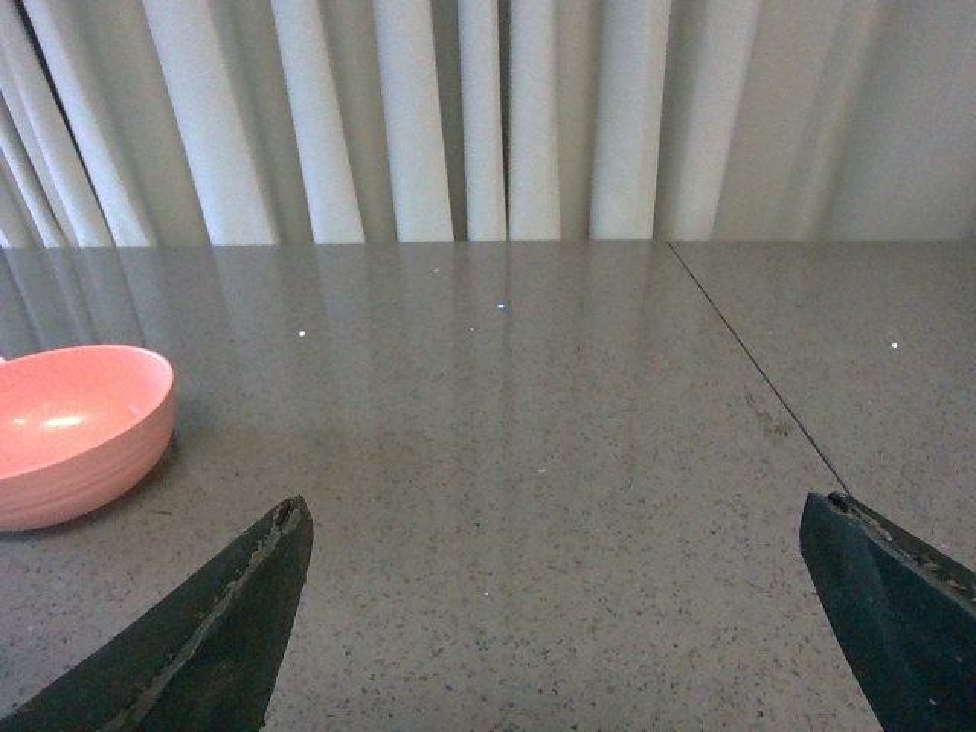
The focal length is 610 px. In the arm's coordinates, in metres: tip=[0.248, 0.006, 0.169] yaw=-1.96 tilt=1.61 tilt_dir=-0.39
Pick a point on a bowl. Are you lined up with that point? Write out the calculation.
Bowl: at (78, 429)
Spot straight below the gripper: below the image
Offset right in the image ≈ -0.272 m
Offset up in the image ≈ 0.242 m
Image right, in the arm's axes = (cos(yaw), sin(yaw)) = (cos(-1.96), sin(-1.96)) = (-0.379, -0.925)
Image up, in the arm's axes = (-sin(yaw), cos(yaw)) = (0.925, -0.379)
Move = offset right · image right + offset up · image up = -0.272 · (-0.379, -0.925) + 0.242 · (0.925, -0.379) = (0.327, 0.160) m
Target = tip + move = (0.248, 0.006) + (0.327, 0.160) = (0.575, 0.166) m
Distance to move = √(0.327² + 0.160²) = 0.364 m
Lined up (within 0.02 m)? 0.364 ≥ 0.02, so no
